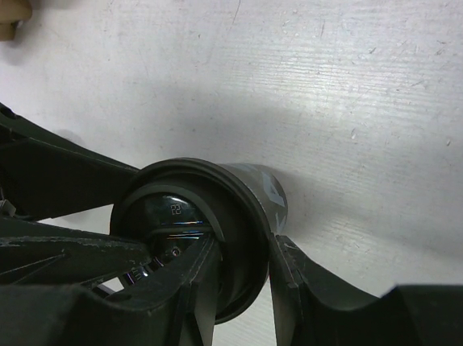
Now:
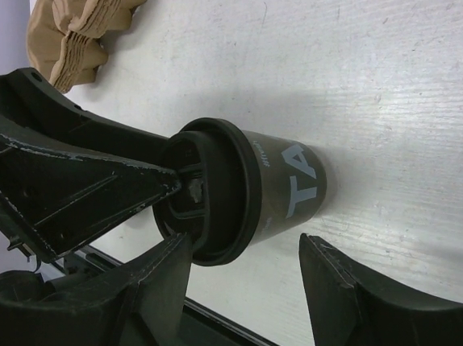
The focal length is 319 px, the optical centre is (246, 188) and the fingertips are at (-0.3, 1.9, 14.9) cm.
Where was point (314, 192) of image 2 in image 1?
[283, 222]
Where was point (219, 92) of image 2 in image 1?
[177, 88]
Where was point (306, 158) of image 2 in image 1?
[275, 187]
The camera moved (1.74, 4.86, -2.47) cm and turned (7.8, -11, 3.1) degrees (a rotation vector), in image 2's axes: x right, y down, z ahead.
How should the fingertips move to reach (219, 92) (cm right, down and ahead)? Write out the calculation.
In image 1: (177, 88)
Lens distortion: small
With the camera's turn undone = (177, 88) rotated by (-7.8, 11, -3.1) degrees = (237, 138)
Disparity in y = 138 - 92 = 46 px
Pixels from centre = 138 - 188 = -50 px
Depth = (focal length * move down - pixels from centre * move ahead) / disparity = (319 * 4.86 - (-50) * (-2.47)) / 46 = (1550.34 - 123.5) / 46 = 1426.84 / 46 = 31.0 cm
Right of the camera = (x - centre x) * depth / focal length = (219 - 246) * 31.0 / 319 = -2.6 cm
Down from the camera = (y - centre y) * depth / focal length = (92 - 188) * 31.0 / 319 = -9.3 cm
Offset = (right, down, depth) - fingertips = (-2.6, -9.3, 31.0) - (-0.3, 1.9, 14.9) = (-2.3, -11.2, 16.1) cm
Is that point where the fingertips would close? no
